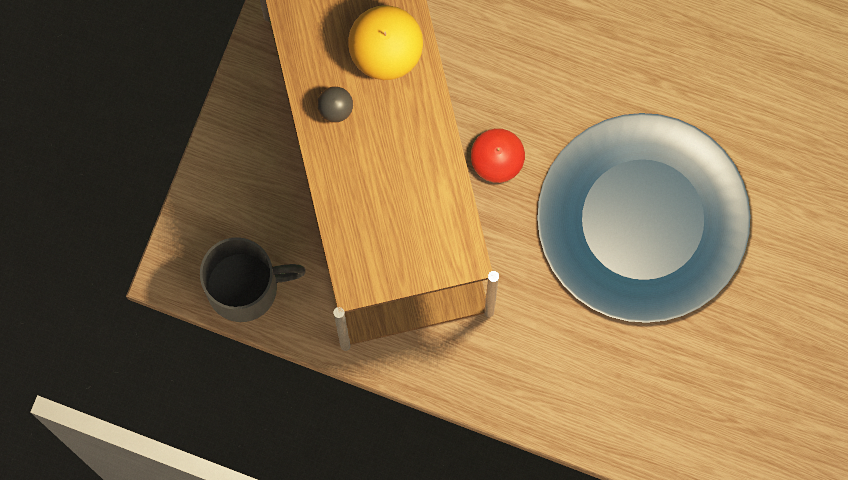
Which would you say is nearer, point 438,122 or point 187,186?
point 438,122

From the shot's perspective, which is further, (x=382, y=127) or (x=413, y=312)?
(x=413, y=312)

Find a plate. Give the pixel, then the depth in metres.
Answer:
[644, 217], 3.742 metres

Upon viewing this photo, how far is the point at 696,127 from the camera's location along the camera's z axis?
12.286 ft

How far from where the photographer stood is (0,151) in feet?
15.16

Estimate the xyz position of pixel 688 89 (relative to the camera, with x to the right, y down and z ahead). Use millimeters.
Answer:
(315, -179, 3772)

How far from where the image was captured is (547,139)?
12.342ft

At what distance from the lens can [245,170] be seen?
12.324 feet

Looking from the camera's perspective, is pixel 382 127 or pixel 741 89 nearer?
pixel 382 127

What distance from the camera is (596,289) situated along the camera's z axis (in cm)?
371.8

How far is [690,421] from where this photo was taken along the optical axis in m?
3.71

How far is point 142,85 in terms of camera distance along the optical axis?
4636 millimetres

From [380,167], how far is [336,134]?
6.1 centimetres

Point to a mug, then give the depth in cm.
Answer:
(242, 279), 373.0 cm

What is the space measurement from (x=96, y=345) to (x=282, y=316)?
90.1 centimetres

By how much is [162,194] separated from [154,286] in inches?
34.90

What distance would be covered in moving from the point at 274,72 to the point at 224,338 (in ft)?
2.87

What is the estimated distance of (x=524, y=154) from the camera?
3722mm

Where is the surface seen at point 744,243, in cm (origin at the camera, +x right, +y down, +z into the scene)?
(37.7, 0.4, 372.1)
